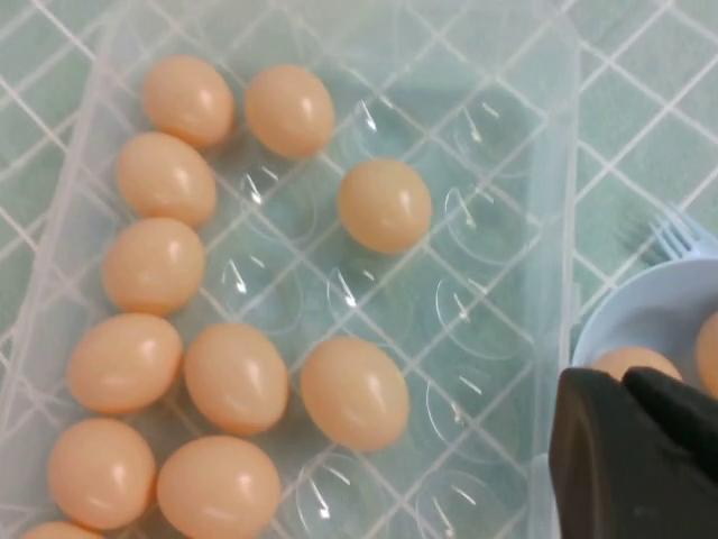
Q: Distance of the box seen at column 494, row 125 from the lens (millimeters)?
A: Approximately 373 millimeters.
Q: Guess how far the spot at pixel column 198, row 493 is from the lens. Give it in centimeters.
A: Approximately 28.0 centimeters.
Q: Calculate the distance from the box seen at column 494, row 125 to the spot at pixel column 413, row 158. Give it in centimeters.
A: Approximately 4.8 centimeters.
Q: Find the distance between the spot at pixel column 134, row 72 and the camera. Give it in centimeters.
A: Approximately 39.4 centimeters.
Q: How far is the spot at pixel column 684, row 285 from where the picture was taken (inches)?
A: Approximately 11.7 inches.
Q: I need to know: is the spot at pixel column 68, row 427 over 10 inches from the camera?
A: Yes.
